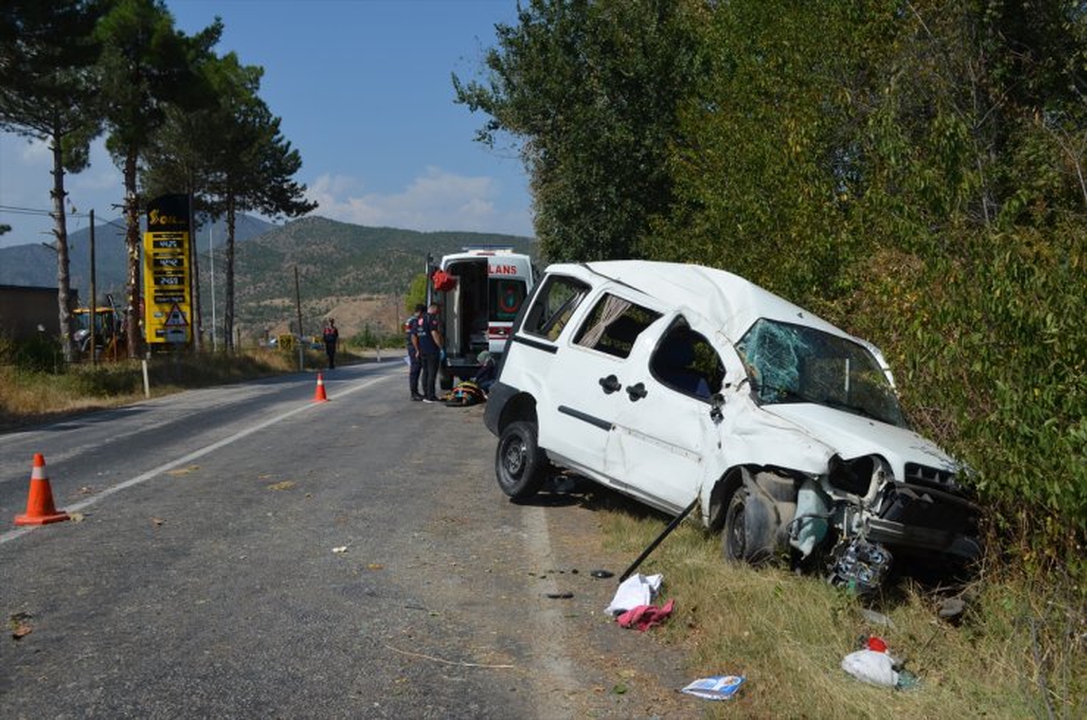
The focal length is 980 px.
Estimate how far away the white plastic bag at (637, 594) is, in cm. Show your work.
Endpoints: (604, 612), (662, 575)
Physical size ≈ 42.1 cm
Apparent size = √((662 − 604)² + (612 − 575)²) = 69 px
Depth = focal length × physical size ÷ apparent size = 980 × 42.1 ÷ 69 = 597.9 cm
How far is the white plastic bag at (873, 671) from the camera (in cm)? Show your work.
Endpoints: (840, 664), (899, 676)
Physical size ≈ 28.9 cm
Apparent size = √((899 − 840)² + (676 − 664)²) = 60 px
Depth = focal length × physical size ÷ apparent size = 980 × 28.9 ÷ 60 = 472.0 cm
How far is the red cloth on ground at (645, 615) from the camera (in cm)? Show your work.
Endpoints: (616, 621), (674, 608)
Physical size ≈ 34.7 cm
Apparent size = √((674 − 616)² + (621 − 608)²) = 59 px
Depth = focal length × physical size ÷ apparent size = 980 × 34.7 ÷ 59 = 576.4 cm
